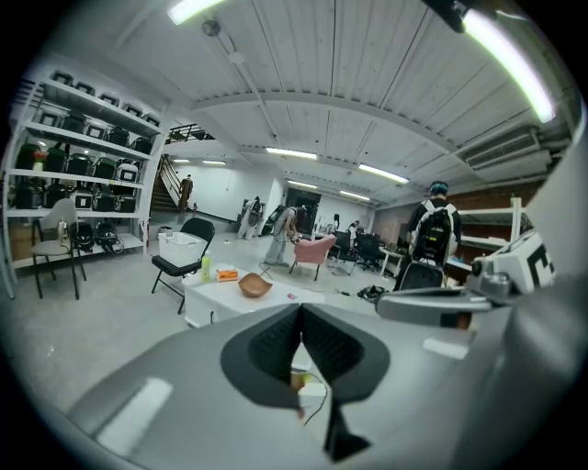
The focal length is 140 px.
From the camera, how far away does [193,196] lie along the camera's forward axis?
16.488ft

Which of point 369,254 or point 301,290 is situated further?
point 369,254

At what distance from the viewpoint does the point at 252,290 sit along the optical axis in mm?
911

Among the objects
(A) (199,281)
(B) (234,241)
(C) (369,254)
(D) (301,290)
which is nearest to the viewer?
(A) (199,281)

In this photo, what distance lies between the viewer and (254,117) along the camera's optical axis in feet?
7.44

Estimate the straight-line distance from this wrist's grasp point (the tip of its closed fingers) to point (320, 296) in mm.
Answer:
1082

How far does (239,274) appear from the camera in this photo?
1117 mm

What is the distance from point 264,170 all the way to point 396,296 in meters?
5.39

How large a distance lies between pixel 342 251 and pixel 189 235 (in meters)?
2.92

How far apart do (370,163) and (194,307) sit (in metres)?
4.21

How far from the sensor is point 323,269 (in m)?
3.17

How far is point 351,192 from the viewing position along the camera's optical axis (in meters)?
4.93

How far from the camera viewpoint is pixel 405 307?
89mm

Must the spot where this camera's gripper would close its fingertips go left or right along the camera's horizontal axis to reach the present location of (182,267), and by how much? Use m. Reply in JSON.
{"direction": "left", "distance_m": 0.965}

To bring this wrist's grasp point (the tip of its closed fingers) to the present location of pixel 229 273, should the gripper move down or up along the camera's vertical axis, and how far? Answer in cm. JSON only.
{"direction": "down", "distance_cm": 23.7}

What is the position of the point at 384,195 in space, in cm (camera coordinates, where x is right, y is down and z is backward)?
(338.6, -153.0, -484.4)

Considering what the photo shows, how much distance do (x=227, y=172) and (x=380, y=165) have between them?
17.293 ft

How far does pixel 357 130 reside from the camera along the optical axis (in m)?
2.09

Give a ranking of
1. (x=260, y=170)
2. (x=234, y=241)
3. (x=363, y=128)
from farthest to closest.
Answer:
(x=260, y=170), (x=234, y=241), (x=363, y=128)

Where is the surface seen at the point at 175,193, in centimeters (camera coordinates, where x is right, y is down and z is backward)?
(-474.9, -161.0, -419.9)

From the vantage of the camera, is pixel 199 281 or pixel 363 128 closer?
pixel 199 281

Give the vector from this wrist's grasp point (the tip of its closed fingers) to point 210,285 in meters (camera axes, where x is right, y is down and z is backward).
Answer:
(-0.616, 0.297, -0.724)

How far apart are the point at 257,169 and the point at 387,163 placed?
165.22 inches

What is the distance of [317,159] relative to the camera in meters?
3.45

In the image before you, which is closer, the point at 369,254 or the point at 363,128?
the point at 363,128

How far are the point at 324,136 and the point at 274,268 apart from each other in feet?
9.53

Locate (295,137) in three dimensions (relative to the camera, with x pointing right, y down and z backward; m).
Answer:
(-0.074, -2.254, -2.801)
